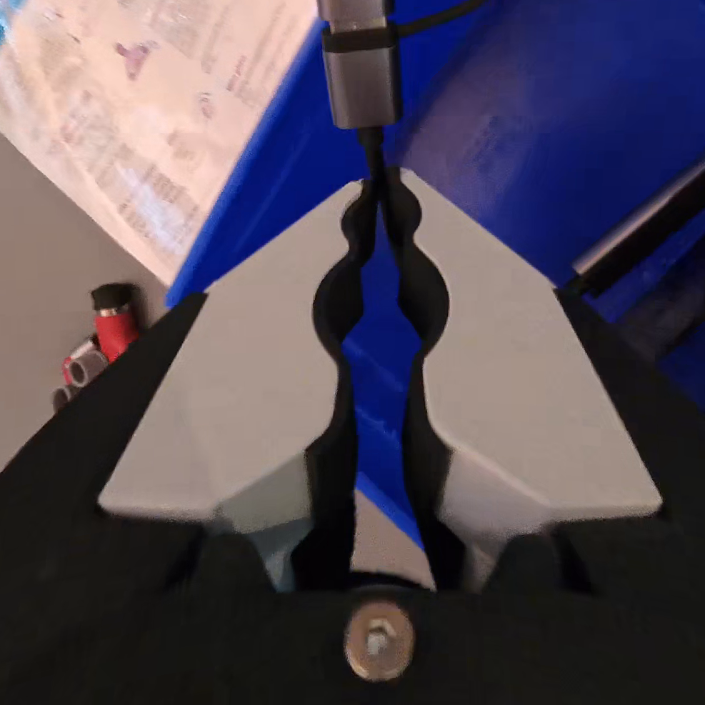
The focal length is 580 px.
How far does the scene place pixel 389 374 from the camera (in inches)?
10.17

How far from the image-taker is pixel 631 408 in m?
0.075

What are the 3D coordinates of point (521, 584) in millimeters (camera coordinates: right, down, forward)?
(17, 21, 61)

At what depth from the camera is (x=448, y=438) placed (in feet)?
0.240

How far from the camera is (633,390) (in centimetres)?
7.7

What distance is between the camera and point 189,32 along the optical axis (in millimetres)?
284

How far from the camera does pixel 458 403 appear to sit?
7.7 centimetres

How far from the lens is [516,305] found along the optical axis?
0.090 m

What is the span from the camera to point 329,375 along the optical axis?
82 mm

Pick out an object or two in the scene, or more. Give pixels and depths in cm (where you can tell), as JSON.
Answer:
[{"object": "laminated printed sheet", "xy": [113, 15], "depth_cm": 29.8}, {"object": "hub", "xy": [685, 201], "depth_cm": 20.9}, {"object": "grey metal plug housing", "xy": [355, 0], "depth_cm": 10.2}, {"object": "thin black usb-c cable", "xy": [373, 147]}, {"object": "blue plastic bin", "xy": [685, 74], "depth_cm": 20.2}]
